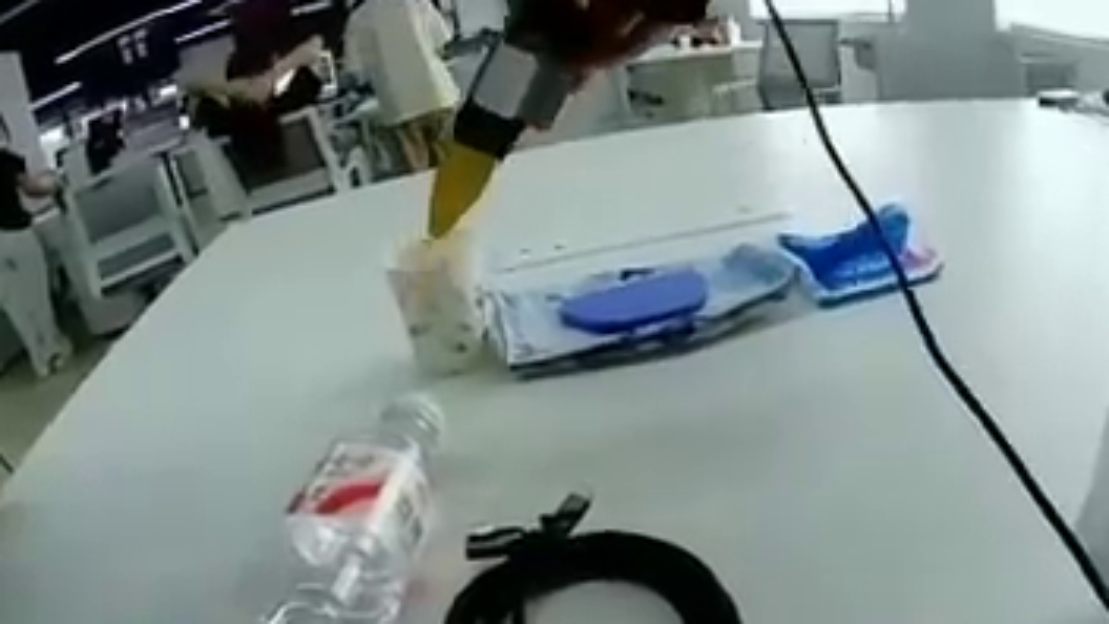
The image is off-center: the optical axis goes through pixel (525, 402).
Write the position of the paper cup relative to the camera as x, y, z, in cm, using the axes x forward, y right, z down. 40.3, -5.9, -6.9
Compute the position of the blue disc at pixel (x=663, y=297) relative to the camera in cm. Axis convention: x forward, y right, z down. 45.9, 9.6, -6.1
Provide the 3D position vector of the bottle in the camera's frame, axes x forward, y right, z down, in cm. 24.7, -6.4, 5.0
